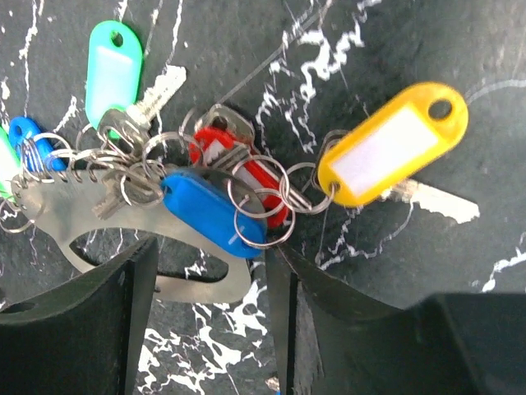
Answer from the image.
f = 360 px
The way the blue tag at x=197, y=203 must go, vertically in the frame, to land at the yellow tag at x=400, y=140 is up.
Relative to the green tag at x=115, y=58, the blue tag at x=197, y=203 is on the right in the image.
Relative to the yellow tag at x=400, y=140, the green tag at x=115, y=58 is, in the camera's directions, 95 mm to the left, 38 mm up and 33 mm forward.
